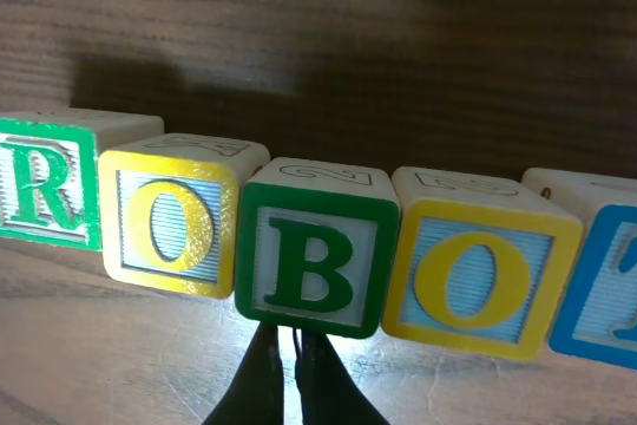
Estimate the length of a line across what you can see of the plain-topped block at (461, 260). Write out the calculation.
Physical size ≈ 3.0 cm
Edges: (396, 249), (566, 279)
Apparent size = √((566 - 396)² + (279 - 249)²) = 173 px
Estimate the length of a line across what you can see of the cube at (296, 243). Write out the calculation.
Physical size ≈ 2.8 cm
Edges: (239, 236), (392, 256)
Apparent size = √((392 - 239)² + (256 - 236)²) = 154 px
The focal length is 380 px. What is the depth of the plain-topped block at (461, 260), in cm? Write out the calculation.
Distance from the camera = focal length × physical size / apparent size = 380 × 3.0 / 173 = 6.6 cm
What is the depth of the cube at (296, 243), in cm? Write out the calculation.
Distance from the camera = focal length × physical size / apparent size = 380 × 2.8 / 154 = 6.9 cm
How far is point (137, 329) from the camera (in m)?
0.13
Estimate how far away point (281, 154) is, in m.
0.10
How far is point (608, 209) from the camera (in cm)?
6.2
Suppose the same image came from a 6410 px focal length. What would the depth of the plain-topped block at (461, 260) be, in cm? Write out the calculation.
Distance from the camera = focal length × physical size / apparent size = 6410 × 3.0 / 173 = 111.2 cm
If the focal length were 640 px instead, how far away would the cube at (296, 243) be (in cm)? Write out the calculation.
Distance from the camera = focal length × physical size / apparent size = 640 × 2.8 / 154 = 11.6 cm
